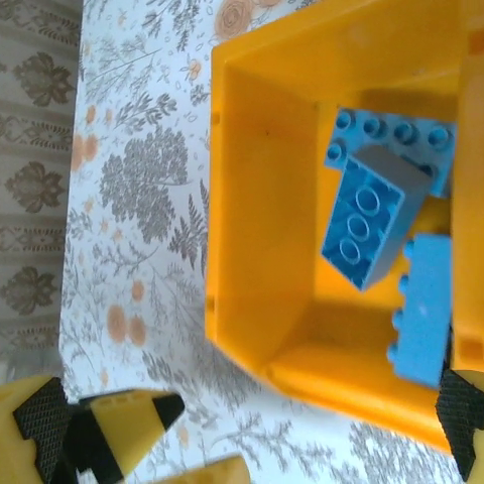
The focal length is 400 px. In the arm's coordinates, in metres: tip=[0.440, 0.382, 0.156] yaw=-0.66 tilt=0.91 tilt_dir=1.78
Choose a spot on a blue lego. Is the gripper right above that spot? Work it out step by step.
Blue lego: pixel (422, 323)
Spot straight below the gripper: (415, 340)
Offset right in the image ≈ 0.003 m
Offset up in the image ≈ 0.007 m
Image right, in the arm's axes = (cos(yaw), sin(yaw)) = (cos(-0.66), sin(-0.66)) = (0.790, -0.613)
Image up, in the arm's axes = (-sin(yaw), cos(yaw)) = (0.613, 0.790)
Move = offset right × image right + offset up × image up = 0.003 × (0.790, -0.613) + 0.007 × (0.613, 0.790) = (0.007, 0.004) m
Goal = tip + move = (0.440, 0.382) + (0.007, 0.004) = (0.447, 0.386) m
Length of the move = √(0.007² + 0.004²) = 0.008 m
Lined up (within 0.02 m)? 0.008 < 0.02, so yes
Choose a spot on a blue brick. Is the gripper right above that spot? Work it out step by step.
Blue brick: pixel (382, 192)
Spot straight below the gripper: (415, 340)
Offset right in the image ≈ -0.007 m
Offset up in the image ≈ 0.063 m
Image right, in the arm's axes = (cos(yaw), sin(yaw)) = (cos(-0.66), sin(-0.66)) = (0.790, -0.613)
Image up, in the arm's axes = (-sin(yaw), cos(yaw)) = (0.613, 0.790)
Move = offset right × image right + offset up × image up = -0.007 × (0.790, -0.613) + 0.063 × (0.613, 0.790) = (0.033, 0.054) m
Goal = tip + move = (0.440, 0.382) + (0.033, 0.054) = (0.473, 0.436) m
Length of the move = √(0.033² + 0.054²) = 0.063 m
Lined up (within 0.02 m)? 0.063 ≥ 0.02, so no
